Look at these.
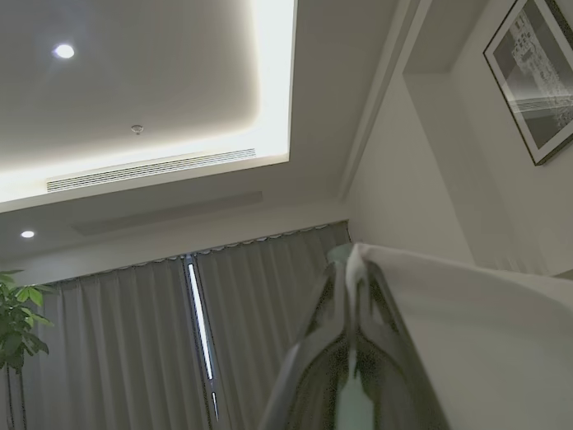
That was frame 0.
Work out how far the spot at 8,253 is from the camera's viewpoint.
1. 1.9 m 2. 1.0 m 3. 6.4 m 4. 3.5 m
4.

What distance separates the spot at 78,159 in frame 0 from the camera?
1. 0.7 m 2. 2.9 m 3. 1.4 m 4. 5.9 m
2.

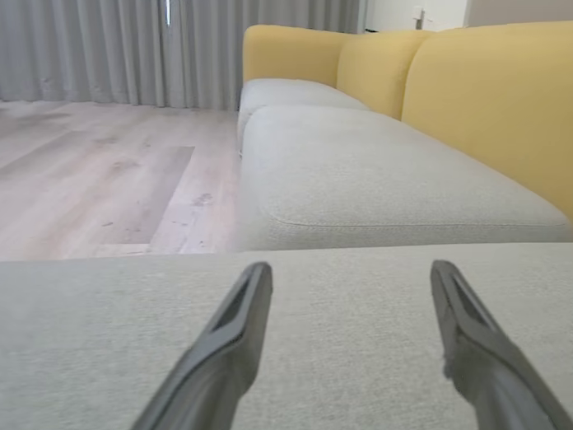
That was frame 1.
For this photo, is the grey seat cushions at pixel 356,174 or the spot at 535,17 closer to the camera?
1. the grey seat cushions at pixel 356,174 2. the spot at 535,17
1.

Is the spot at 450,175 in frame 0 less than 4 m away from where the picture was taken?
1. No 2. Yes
2.

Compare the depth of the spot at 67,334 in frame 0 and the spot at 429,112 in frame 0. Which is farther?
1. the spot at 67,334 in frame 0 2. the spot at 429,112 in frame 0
1.

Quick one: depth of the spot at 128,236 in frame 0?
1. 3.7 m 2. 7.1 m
1.

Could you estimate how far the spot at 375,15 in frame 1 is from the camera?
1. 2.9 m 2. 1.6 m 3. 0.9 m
1.

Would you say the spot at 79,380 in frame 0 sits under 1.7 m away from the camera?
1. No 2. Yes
1.

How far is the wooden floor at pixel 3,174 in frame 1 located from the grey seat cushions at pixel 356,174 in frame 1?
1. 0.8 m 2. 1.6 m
2.

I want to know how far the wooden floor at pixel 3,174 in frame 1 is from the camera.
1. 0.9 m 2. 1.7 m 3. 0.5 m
2.

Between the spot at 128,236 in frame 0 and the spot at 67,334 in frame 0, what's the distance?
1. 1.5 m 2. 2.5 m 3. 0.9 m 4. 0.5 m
3.

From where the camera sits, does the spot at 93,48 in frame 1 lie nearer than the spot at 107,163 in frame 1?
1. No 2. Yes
1.

